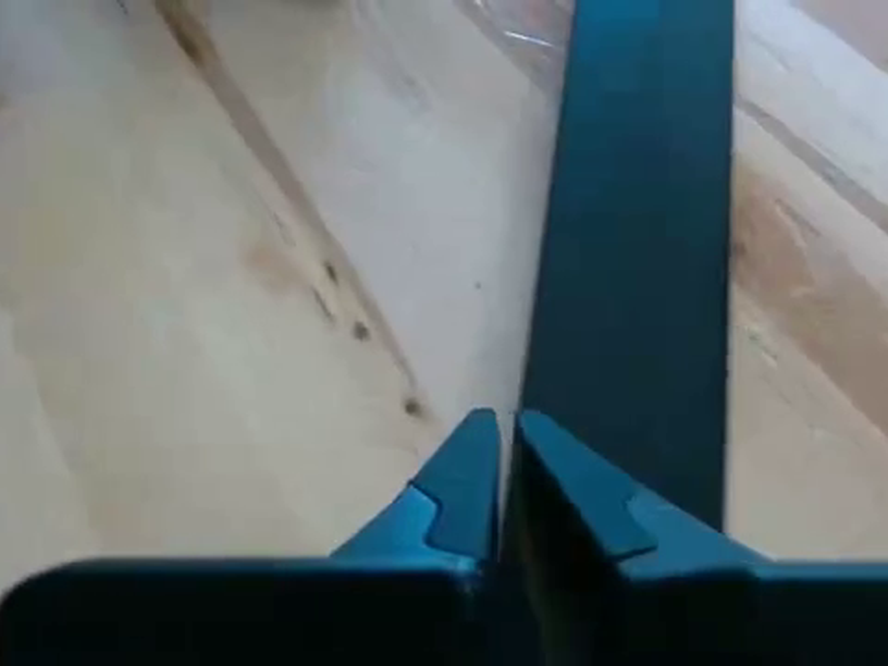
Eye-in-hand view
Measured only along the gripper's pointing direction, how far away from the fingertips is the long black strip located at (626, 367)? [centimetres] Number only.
4.4
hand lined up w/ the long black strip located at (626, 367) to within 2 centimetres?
no
